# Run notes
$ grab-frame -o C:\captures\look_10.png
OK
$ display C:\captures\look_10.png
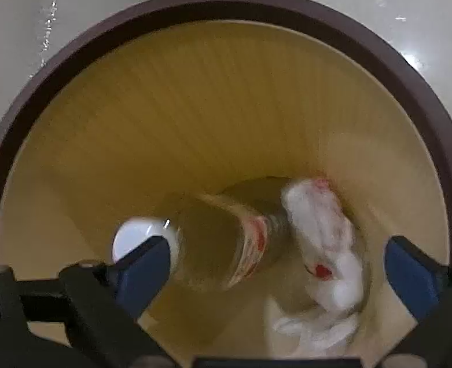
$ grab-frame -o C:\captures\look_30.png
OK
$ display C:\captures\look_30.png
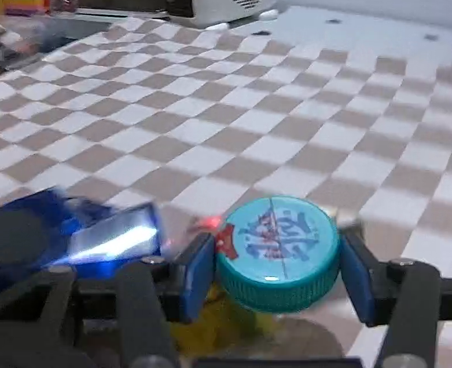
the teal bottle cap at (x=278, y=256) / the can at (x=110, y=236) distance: 94 mm.
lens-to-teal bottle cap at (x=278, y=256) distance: 126 mm.
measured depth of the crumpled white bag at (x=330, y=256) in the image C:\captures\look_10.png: 372 mm.
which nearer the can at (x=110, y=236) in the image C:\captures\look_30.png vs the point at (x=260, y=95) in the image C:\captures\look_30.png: The can at (x=110, y=236) in the image C:\captures\look_30.png.
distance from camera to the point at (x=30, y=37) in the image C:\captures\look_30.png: 789 mm.
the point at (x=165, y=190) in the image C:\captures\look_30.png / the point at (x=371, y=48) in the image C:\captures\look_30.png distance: 435 mm.
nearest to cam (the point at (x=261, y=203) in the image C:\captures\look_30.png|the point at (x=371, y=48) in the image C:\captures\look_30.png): The point at (x=261, y=203) in the image C:\captures\look_30.png.
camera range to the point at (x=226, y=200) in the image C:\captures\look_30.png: 295 mm.
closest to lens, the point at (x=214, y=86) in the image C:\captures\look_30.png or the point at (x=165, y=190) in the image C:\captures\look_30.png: The point at (x=165, y=190) in the image C:\captures\look_30.png.
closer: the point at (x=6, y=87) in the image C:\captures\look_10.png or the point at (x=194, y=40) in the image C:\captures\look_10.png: The point at (x=194, y=40) in the image C:\captures\look_10.png.
